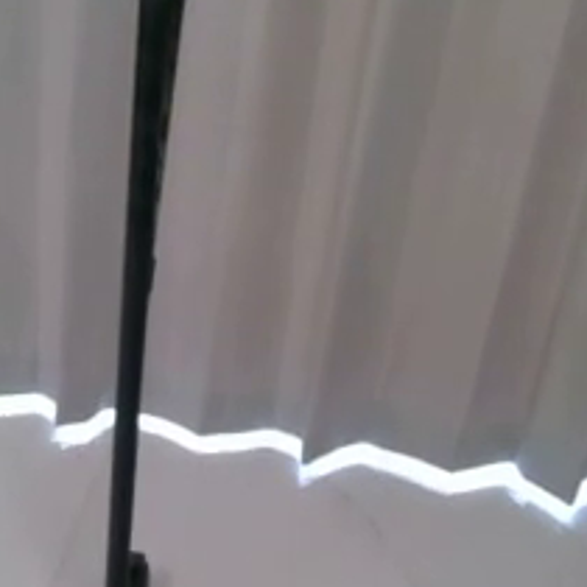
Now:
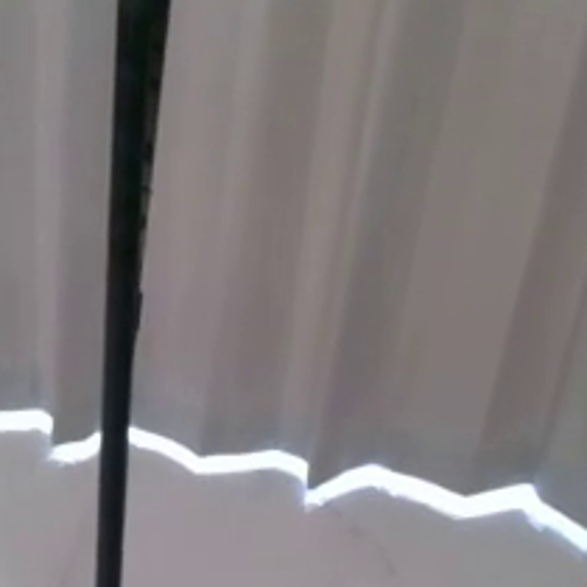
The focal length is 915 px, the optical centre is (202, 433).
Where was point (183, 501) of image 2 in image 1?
[182, 478]
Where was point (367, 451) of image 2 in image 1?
[358, 431]
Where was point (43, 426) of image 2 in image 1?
[44, 409]
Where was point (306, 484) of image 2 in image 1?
[300, 461]
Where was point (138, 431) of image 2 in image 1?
[143, 408]
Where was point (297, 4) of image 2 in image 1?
[294, 5]
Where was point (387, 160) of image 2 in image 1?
[376, 151]
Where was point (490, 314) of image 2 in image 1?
[471, 296]
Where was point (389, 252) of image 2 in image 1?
[378, 238]
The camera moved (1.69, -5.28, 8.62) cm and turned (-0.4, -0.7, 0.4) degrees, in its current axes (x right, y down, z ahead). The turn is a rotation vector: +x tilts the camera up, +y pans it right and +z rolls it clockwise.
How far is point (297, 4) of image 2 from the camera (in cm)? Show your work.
Same point in image 1: (294, 5)
Lens distortion: small
With the camera's turn undone = (294, 5) rotated by (0.4, 0.7, -0.4) degrees = (303, -4)
Disparity in y = -4 − 4 = -8 px, too small to triangulate
Depth by eye ≈ 119.0 cm
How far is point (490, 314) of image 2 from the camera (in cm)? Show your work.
Same point in image 1: (471, 296)
Lens distortion: small
With the camera's turn undone = (471, 296) rotated by (0.4, 0.7, -0.4) degrees = (482, 287)
Disparity in y = 287 − 314 = -27 px
Pixels from centre = 287 − 433 = -146 px
Depth = (focal length × move down − pixels from centre × move ahead) ÷ disparity = (915 × (-5.28) − (-146) × 8.62) ÷ (-27) = (-4831.2 − (-1258.52)) ÷ (-27) = -3572.68 ÷ (-27) = 132.3 cm
